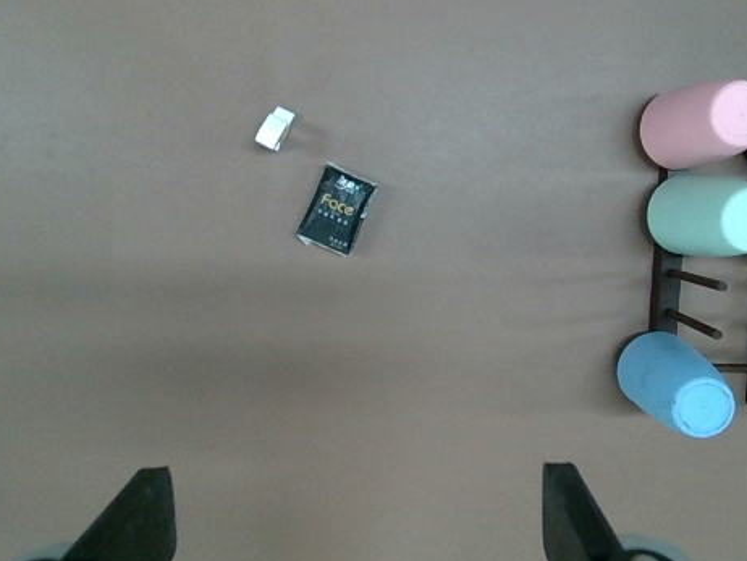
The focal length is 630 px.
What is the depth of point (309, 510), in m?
0.649
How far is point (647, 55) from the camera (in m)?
0.602
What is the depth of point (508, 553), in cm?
65.4
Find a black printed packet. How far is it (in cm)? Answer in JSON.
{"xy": [337, 212], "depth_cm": 59.7}
